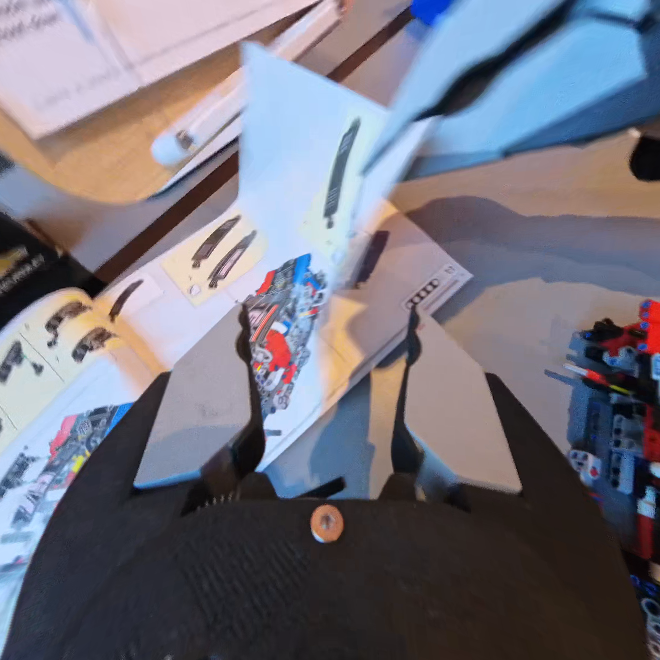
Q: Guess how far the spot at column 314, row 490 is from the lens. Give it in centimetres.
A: 18.8 cm, roughly.
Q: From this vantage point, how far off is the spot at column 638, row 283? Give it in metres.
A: Its depth is about 0.239 m.
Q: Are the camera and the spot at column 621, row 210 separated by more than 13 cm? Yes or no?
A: Yes.
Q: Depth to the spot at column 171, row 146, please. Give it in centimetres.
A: Somewhere near 18.3 cm.
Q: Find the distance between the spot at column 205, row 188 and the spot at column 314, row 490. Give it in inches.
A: It comes to 11.1 in.
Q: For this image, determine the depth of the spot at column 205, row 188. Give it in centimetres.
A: About 26.9 cm.
